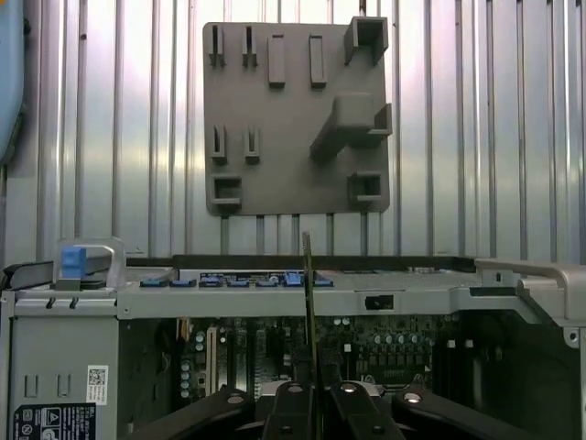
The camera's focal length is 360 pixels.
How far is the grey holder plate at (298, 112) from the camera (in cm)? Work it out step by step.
Actual size ≈ 21.6 cm
Edges: (295, 24), (300, 212)
Apparent size = √((300 − 295)² + (212 − 24)²) = 188 px
Distance = focal length × actual size / apparent size = 360 × 21.6 / 188 = 41.4 cm
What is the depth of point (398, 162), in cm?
42.5
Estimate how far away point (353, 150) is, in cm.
41.3
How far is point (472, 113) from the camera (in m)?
0.435
